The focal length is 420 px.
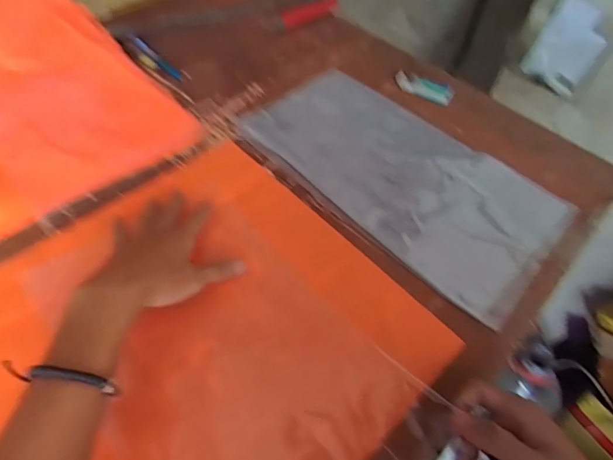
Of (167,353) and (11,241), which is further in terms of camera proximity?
(11,241)

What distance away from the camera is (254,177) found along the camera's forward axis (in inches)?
19.59

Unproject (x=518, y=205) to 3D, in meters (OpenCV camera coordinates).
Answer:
(0.248, -0.028, 0.486)

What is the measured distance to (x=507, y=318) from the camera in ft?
1.324

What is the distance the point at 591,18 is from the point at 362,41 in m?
0.335

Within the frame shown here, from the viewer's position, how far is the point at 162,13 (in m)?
0.737

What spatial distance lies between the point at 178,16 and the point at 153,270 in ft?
1.895

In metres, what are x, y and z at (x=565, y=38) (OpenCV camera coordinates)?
(0.417, -0.308, 0.670)

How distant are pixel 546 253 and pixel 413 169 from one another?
17.3cm

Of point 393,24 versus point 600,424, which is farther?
point 393,24

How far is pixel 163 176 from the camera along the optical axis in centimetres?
49.0

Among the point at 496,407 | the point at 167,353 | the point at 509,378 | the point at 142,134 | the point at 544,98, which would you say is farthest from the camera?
the point at 509,378

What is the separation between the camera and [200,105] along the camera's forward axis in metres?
0.565

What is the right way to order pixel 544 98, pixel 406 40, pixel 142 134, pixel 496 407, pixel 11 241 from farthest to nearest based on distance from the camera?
pixel 406 40, pixel 544 98, pixel 142 134, pixel 11 241, pixel 496 407

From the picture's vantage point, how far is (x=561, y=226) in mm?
481

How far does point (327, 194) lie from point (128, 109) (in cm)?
29.1

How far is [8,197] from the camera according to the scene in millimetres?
457

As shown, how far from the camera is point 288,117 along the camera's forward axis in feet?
1.794

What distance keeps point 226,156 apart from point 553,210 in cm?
39.8

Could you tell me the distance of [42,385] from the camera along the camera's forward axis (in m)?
0.251

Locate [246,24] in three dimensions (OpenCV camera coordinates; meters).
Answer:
(-0.104, -0.357, 0.723)

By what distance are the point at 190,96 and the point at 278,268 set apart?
0.297 m

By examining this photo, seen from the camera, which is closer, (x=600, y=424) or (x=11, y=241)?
(x=11, y=241)
